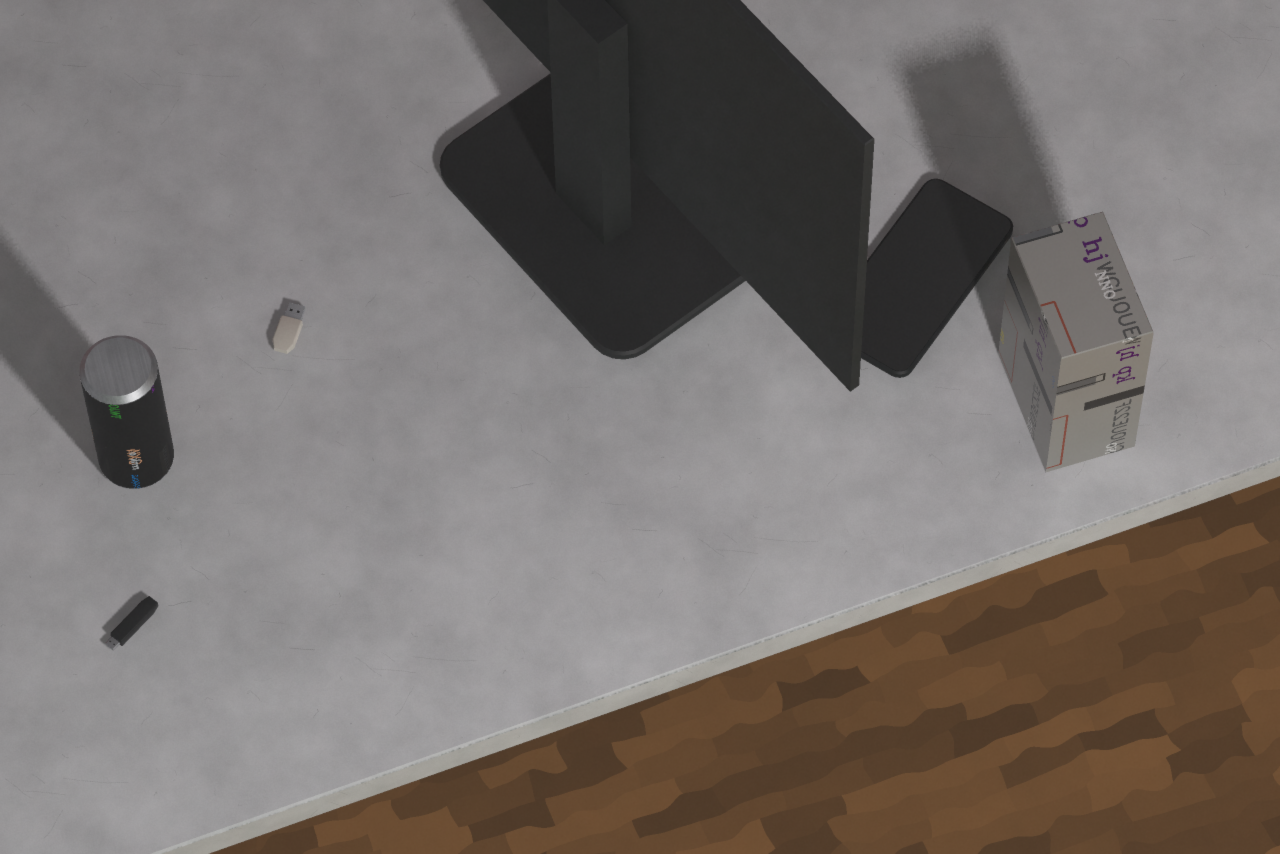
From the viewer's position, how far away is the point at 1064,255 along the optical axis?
3482mm

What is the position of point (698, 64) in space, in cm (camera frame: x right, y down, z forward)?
(3.8, -23.7, 337.7)

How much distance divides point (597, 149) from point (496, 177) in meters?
0.157

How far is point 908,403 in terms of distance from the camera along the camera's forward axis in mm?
3620

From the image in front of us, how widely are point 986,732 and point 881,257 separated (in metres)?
0.872

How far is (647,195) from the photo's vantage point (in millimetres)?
3688

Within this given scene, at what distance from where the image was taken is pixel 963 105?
3.733m

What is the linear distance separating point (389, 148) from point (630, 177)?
20.4 cm

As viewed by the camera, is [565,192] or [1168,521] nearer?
[565,192]

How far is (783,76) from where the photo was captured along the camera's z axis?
3265 mm

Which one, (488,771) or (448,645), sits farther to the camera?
(488,771)

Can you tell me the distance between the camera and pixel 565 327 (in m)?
3.650

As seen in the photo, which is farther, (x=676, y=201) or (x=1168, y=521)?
(x=1168, y=521)

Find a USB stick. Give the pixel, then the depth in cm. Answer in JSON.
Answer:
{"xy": [288, 328], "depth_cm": 364.3}

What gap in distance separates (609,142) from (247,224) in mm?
299

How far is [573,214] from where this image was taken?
12.079 feet

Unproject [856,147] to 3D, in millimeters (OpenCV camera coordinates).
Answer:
(136, -175, 3234)

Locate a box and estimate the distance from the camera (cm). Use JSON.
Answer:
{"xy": [1074, 341], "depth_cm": 345.1}

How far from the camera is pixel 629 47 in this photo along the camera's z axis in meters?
3.466
